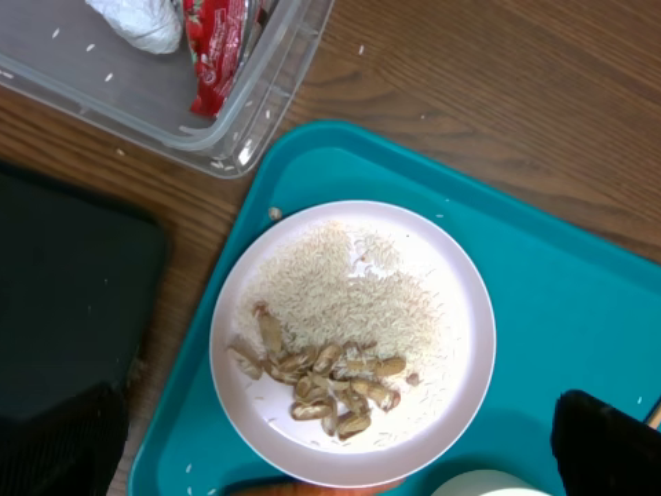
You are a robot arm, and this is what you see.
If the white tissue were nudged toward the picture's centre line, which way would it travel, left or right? Right
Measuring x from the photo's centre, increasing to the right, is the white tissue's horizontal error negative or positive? Negative
